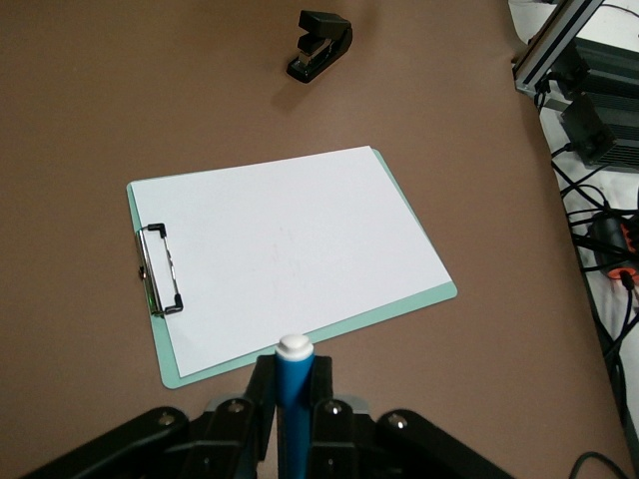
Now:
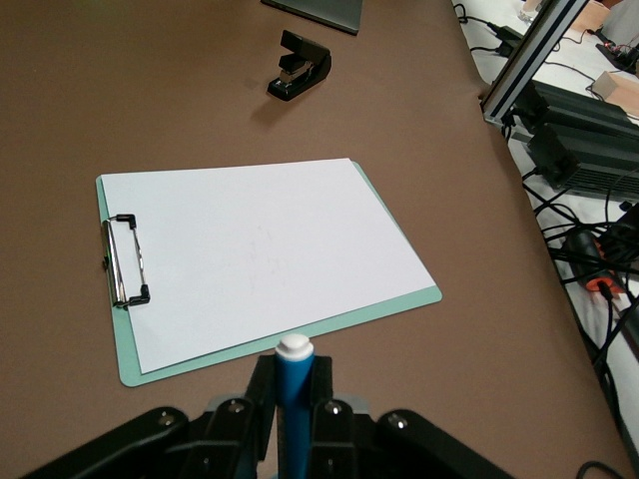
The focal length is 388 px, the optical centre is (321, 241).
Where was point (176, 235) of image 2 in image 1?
[203, 240]
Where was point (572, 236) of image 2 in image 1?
[599, 221]
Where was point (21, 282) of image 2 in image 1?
[71, 295]
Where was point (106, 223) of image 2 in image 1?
[139, 233]
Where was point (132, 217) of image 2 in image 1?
[162, 226]
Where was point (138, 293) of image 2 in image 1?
[172, 303]
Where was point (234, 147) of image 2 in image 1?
[254, 141]
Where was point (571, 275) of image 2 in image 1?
[594, 264]
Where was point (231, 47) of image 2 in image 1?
[248, 22]
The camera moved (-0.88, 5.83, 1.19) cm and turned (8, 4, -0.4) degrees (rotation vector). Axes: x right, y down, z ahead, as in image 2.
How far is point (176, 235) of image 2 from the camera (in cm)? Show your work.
Same point in image 1: (203, 240)
Lens distortion: small
With the camera's turn undone = (203, 240) rotated by (-8, -4, 0.4) degrees = (171, 294)
Parallax in y = 294 - 235 = 59 px
Pixels from centre = 294 - 241 = 53 px
Depth = (focal length * move down - pixels from centre * move ahead) / parallax = (388 * 5.83 - 53 * 1.19) / 59 = (2262.04 - 63.07) / 59 = 2198.97 / 59 = 37.3 cm
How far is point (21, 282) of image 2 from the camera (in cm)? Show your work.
Same point in image 1: (71, 295)
Lens distortion: small
With the camera's turn undone = (71, 295) rotated by (-8, -4, 0.4) degrees = (22, 354)
Parallax in y = 354 - 282 = 72 px
Pixels from centre = 354 - 241 = 113 px
Depth = (focal length * move down - pixels from centre * move ahead) / parallax = (388 * 5.83 - 113 * 1.19) / 72 = (2262.04 - 134.47) / 72 = 2127.57 / 72 = 29.5 cm
